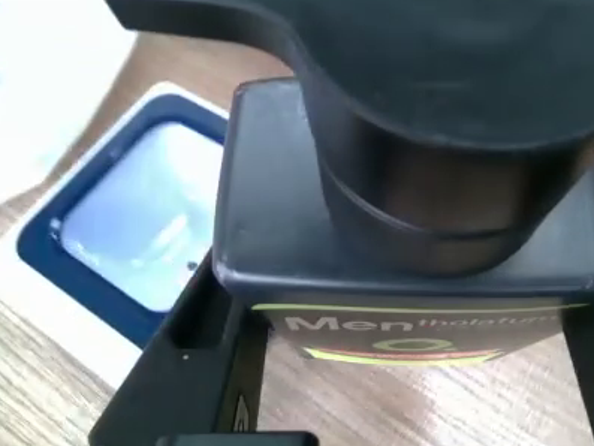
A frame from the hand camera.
**Question:** What's the distance to pixel (6, 183) from the camera position?
**Answer:** I'd say 0.267 m.

**Question:** Estimate how far from the lens pixel (364, 276) is.
**Answer:** It's 0.074 m away.

**Question:** Pixel (555, 226) to pixel (36, 347), how far?
**Answer:** About 0.219 m, straight-line.

